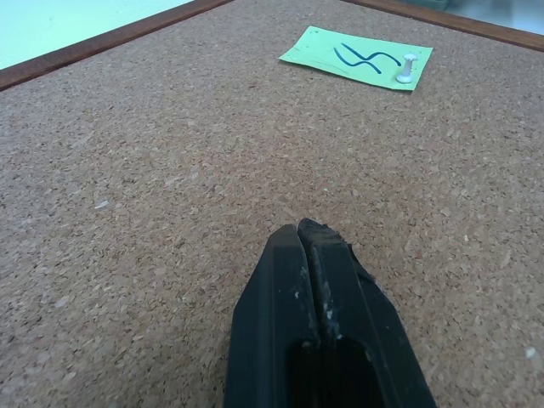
What's the camera's distance to the white pin located at 407,70, in m? Tell me briefly. The depth is 0.168 meters.
How much distance separates the camera from the surface at 491,316, in m? Tell me briefly. It's 0.090 meters away.
Which sits further from the lens, the surface at 187,369 or the surface at 337,135? Tell me briefly. The surface at 337,135, by depth.
Between the white pin located at 407,70 and the surface at 187,369, what's the distance, in m? Tell me briefly. I get 0.168 meters.
